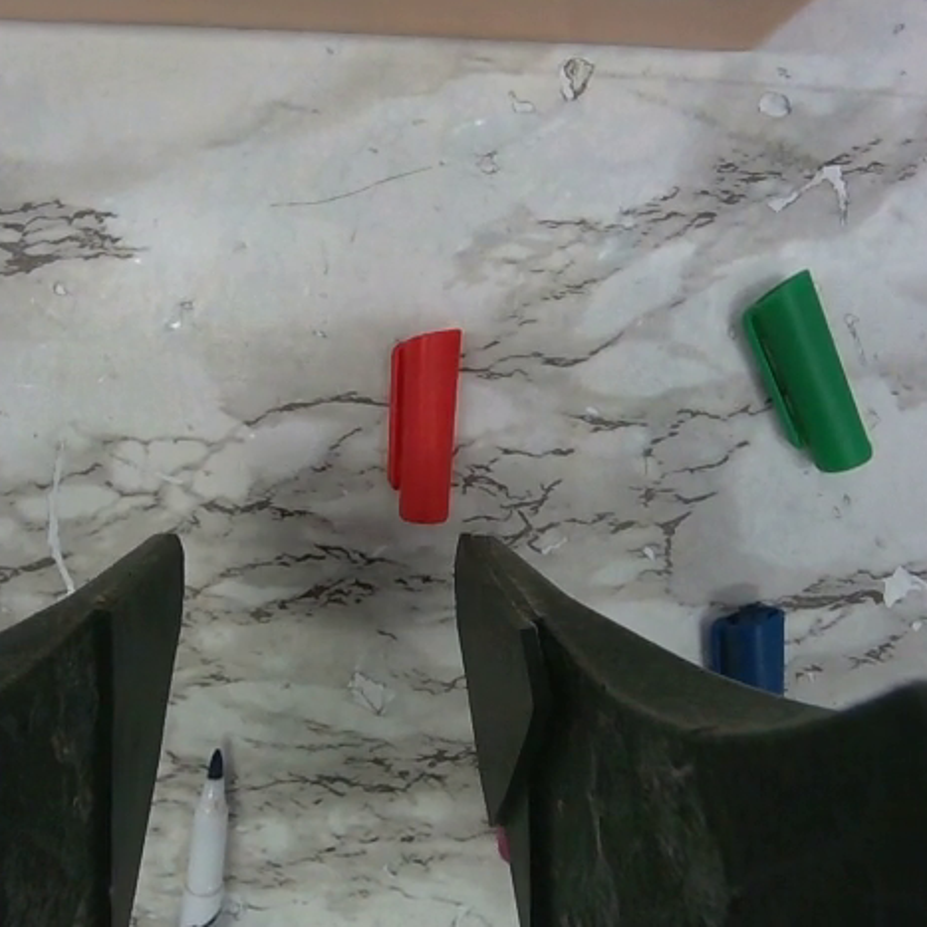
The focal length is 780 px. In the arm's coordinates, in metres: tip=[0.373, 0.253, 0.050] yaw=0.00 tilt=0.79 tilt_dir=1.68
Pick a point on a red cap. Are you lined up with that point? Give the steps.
Red cap: at (423, 425)
Spot straight below the gripper: (338, 520)
Error right in the image ~ 0.019 m
Error up in the image ~ 0.022 m
Image right, in the arm's axes = (cos(yaw), sin(yaw)) = (cos(0.00), sin(0.00)) = (1.000, 0.000)
Image up, in the arm's axes = (-sin(yaw), cos(yaw)) = (0.000, 1.000)
Move = error right * image right + error up * image up = 0.019 * (1.000, 0.000) + 0.022 * (0.000, 1.000) = (0.019, 0.022) m
New position = tip + move = (0.373, 0.253) + (0.019, 0.022) = (0.392, 0.275) m
Distance to move = sqrt(0.019**2 + 0.022**2) = 0.029 m
Lined up (within 0.02 m)? 0.029 >= 0.02, so no
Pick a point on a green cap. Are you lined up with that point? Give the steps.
Green cap: at (806, 370)
Spot straight below the gripper: (338, 520)
Error right in the image ~ 0.097 m
Error up in the image ~ 0.034 m
Image right, in the arm's axes = (cos(yaw), sin(yaw)) = (cos(0.00), sin(0.00)) = (1.000, 0.000)
Image up, in the arm's axes = (-sin(yaw), cos(yaw)) = (0.000, 1.000)
Move = error right * image right + error up * image up = 0.097 * (1.000, 0.000) + 0.034 * (0.000, 1.000) = (0.097, 0.034) m
New position = tip + move = (0.373, 0.253) + (0.097, 0.034) = (0.470, 0.287) m
Distance to move = sqrt(0.097**2 + 0.034**2) = 0.103 m
Lined up (within 0.02 m)? 0.103 >= 0.02, so no
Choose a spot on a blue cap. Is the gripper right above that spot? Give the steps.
Blue cap: at (749, 646)
Spot straight below the gripper: (338, 520)
Error right in the image ~ 0.090 m
Error up in the image ~ -0.025 m
Image right, in the arm's axes = (cos(yaw), sin(yaw)) = (cos(0.00), sin(0.00)) = (1.000, 0.000)
Image up, in the arm's axes = (-sin(yaw), cos(yaw)) = (0.000, 1.000)
Move = error right * image right + error up * image up = 0.090 * (1.000, 0.000) + (-0.025) * (0.000, 1.000) = (0.090, -0.025) m
New position = tip + move = (0.373, 0.253) + (0.090, -0.025) = (0.463, 0.228) m
Distance to move = sqrt(0.090**2 + (-0.025)**2) = 0.093 m
Lined up (within 0.02 m)? 0.093 >= 0.02, so no
